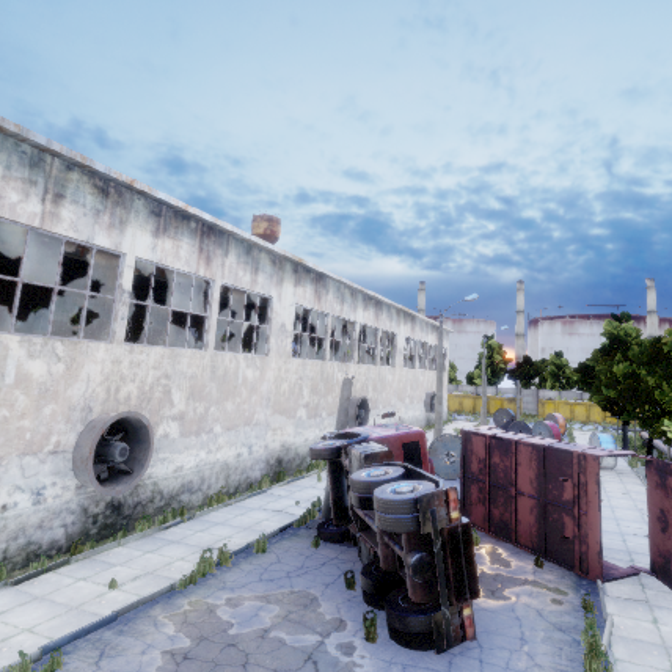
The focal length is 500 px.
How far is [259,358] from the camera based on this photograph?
21.7m

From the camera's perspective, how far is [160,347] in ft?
54.2

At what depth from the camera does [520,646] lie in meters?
10.00

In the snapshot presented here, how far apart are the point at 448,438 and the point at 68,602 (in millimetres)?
17535

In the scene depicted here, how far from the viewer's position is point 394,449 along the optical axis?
15920mm

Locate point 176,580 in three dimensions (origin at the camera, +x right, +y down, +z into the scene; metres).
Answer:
(-3.62, 5.56, 12.56)

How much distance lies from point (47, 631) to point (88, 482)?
4.30 m

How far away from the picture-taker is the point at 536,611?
450 inches

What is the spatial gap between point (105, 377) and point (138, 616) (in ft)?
20.9

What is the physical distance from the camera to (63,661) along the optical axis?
29.6ft

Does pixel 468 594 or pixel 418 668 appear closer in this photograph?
pixel 418 668

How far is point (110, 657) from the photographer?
940cm

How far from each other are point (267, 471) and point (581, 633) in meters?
14.6

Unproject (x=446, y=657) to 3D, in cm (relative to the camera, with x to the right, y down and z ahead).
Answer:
(204, 571, 957)

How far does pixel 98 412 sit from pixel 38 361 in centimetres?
232

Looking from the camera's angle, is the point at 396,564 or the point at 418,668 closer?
the point at 418,668

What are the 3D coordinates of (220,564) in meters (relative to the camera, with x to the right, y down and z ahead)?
(-2.79, 5.58, 13.35)

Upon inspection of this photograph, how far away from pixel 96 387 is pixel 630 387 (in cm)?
1815

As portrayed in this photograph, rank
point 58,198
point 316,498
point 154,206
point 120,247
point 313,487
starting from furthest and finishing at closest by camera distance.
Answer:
1. point 313,487
2. point 316,498
3. point 154,206
4. point 120,247
5. point 58,198

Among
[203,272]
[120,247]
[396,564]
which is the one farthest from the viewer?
[203,272]

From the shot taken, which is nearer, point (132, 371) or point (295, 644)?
point (295, 644)

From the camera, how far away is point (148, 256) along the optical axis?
1579 centimetres

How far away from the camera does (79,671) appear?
29.5ft
